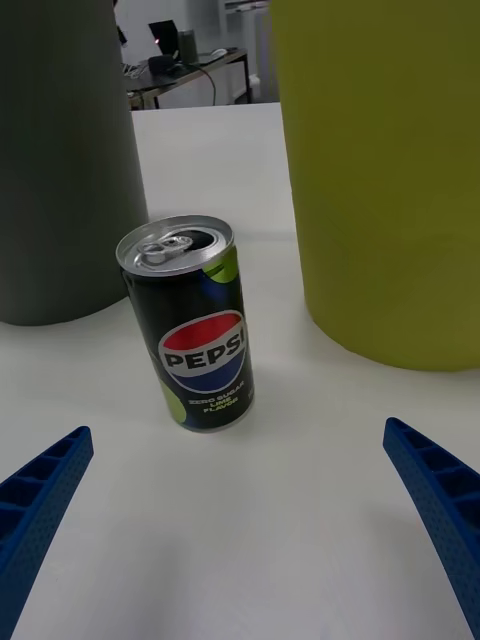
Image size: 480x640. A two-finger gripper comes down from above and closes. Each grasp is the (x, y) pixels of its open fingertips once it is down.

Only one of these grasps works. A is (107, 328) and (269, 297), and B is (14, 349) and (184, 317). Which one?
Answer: A

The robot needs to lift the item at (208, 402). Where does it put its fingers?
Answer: [[109, 312], [260, 281]]

